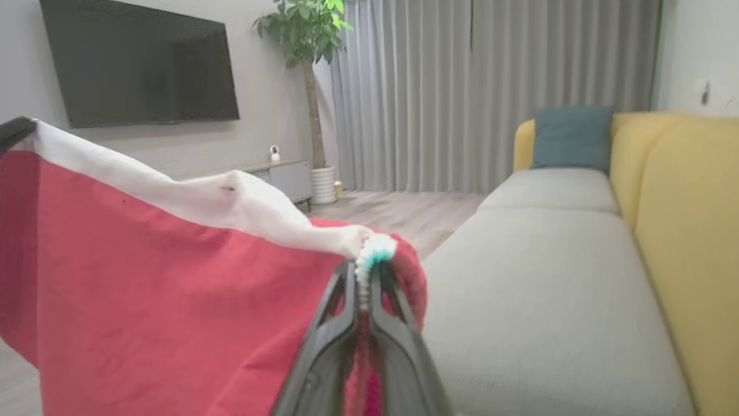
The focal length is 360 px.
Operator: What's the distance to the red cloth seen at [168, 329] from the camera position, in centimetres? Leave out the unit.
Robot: 17
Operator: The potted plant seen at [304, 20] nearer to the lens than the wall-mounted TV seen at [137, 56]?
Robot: no
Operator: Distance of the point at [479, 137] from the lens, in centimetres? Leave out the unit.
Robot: 369
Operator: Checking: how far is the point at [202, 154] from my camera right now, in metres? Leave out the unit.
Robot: 2.82
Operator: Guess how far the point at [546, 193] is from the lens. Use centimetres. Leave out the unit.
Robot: 171
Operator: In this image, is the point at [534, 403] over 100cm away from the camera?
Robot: no
